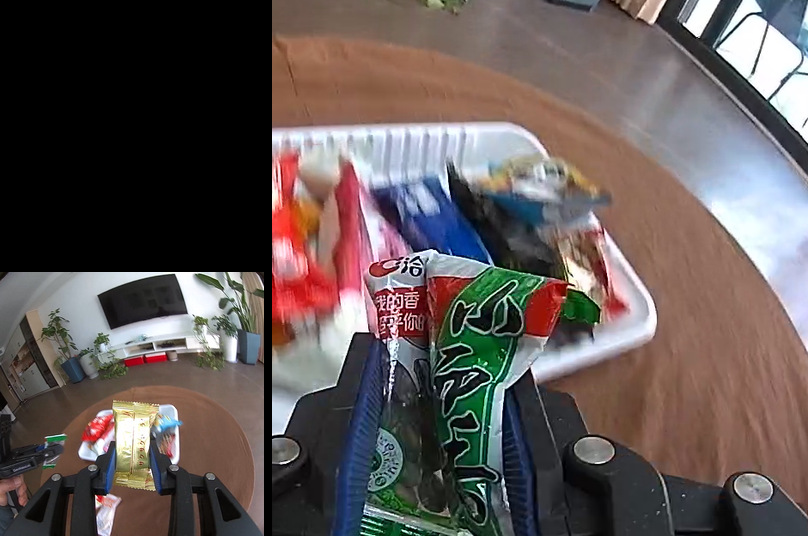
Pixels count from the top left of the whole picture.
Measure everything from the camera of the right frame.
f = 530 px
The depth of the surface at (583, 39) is 211cm.
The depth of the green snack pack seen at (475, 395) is 11cm.
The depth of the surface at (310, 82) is 40cm.
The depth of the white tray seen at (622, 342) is 34cm.
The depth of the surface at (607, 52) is 213cm.
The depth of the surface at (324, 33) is 135cm.
